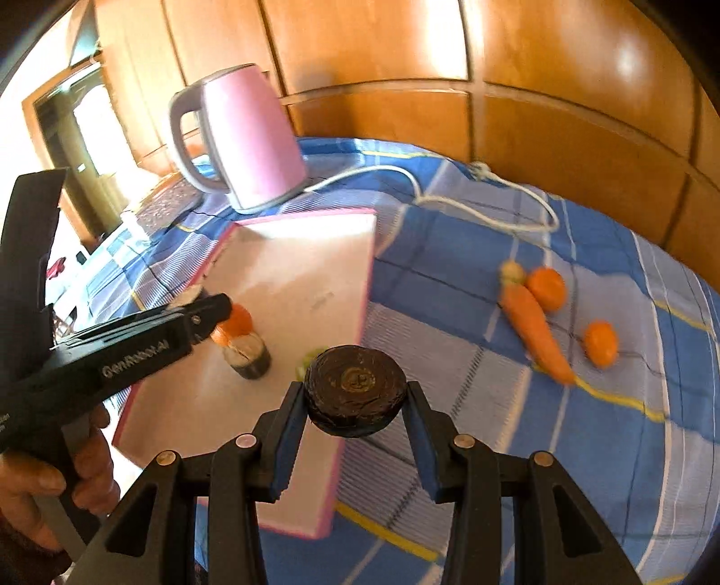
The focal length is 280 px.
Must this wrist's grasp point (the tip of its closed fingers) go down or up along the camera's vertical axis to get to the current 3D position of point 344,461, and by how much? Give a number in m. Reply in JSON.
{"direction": "down", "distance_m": 0.057}

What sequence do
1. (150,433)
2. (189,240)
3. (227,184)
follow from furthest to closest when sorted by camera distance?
1. (189,240)
2. (227,184)
3. (150,433)

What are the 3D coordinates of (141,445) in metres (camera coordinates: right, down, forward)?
(-0.188, 0.117, 0.171)

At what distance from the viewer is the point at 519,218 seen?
281mm

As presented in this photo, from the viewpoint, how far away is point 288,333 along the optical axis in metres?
0.231

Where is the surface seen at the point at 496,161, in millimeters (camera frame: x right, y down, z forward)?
(230, -245, 353)

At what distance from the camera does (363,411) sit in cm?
9.7

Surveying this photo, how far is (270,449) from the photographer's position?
0.237 ft

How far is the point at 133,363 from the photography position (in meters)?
0.078

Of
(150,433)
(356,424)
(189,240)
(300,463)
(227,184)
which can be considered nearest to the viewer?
(356,424)

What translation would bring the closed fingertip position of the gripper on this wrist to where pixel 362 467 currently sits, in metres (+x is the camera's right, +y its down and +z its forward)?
(0.005, 0.059, 0.025)

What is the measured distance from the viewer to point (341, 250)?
28.9 centimetres

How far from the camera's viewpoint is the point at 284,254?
303 mm

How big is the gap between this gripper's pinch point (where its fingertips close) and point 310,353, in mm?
65

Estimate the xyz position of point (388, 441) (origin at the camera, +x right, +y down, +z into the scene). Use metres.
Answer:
(0.023, 0.082, 0.164)

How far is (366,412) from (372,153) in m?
0.472

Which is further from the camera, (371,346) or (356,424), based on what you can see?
(371,346)

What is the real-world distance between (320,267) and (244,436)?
21.9cm

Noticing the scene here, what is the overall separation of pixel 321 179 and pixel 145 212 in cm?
36.7

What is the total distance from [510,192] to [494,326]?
0.773ft

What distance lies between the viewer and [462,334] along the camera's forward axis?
21.0 centimetres

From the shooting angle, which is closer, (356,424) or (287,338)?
(356,424)

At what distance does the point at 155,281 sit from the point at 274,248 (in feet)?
0.705

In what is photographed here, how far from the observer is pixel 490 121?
0.309m

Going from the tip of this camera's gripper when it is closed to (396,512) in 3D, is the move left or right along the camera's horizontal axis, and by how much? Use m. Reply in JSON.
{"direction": "right", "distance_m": 0.024}

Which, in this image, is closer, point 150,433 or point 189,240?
point 150,433

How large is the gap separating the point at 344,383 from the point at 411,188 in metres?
0.347
